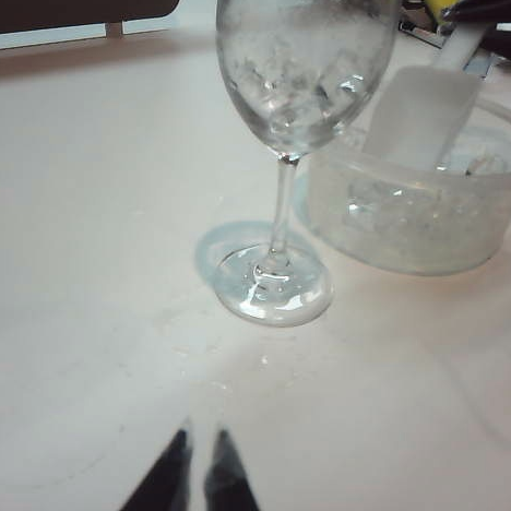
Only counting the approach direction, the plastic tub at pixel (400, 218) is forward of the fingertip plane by 213 millimeters.
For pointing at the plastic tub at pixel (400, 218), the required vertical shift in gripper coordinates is down.
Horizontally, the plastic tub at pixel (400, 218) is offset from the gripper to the right.
